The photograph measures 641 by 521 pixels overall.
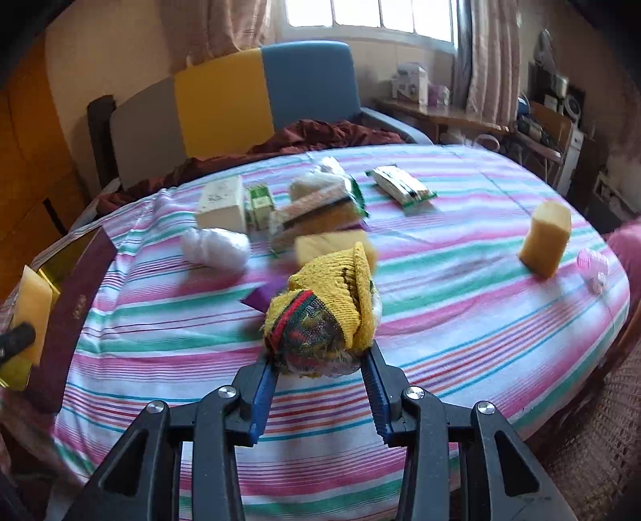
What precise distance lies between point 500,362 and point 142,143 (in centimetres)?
124.7

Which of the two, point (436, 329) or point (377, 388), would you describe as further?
point (436, 329)

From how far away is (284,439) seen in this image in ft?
0.42

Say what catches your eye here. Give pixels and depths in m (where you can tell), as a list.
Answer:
- pink roller (594, 266)
- small green carton (261, 202): 0.279 m
- white wad (214, 249): 0.222 m
- white box (222, 204): 0.242 m
- green-edged packet (400, 186): 0.304 m
- wrapped snack pack (316, 212): 0.229 m

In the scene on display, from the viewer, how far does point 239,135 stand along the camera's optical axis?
81.5 cm

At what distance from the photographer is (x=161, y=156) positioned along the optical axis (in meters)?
0.79

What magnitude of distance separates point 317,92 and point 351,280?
0.99 meters

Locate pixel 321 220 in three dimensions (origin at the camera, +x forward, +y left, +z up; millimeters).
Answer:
(227, -2, 56)

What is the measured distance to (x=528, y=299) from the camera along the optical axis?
17.9cm

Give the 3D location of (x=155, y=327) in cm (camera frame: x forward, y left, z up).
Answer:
(19.4, 15.5, -4.5)

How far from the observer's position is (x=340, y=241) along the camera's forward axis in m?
0.18

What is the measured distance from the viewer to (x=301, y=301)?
10.0cm

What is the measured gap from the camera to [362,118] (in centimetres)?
84.2

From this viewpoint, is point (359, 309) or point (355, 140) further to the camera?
point (355, 140)

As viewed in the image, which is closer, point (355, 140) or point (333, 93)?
point (355, 140)

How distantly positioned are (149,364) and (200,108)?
3.225ft

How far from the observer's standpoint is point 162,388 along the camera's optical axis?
0.15 metres

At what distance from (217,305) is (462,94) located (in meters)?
1.72
